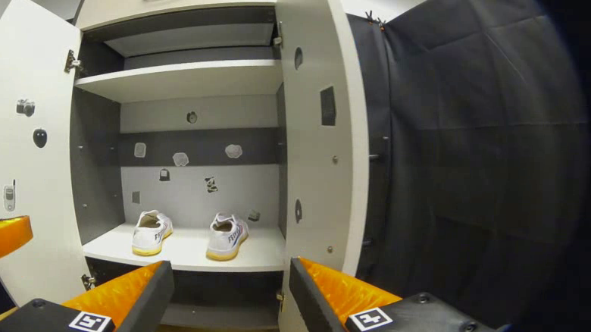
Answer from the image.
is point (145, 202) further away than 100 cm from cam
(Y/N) N.
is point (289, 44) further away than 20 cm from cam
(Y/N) Y.
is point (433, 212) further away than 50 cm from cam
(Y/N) Y.
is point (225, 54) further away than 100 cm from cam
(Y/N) N.
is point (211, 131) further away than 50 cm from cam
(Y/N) Y.
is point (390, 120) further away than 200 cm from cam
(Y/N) N.
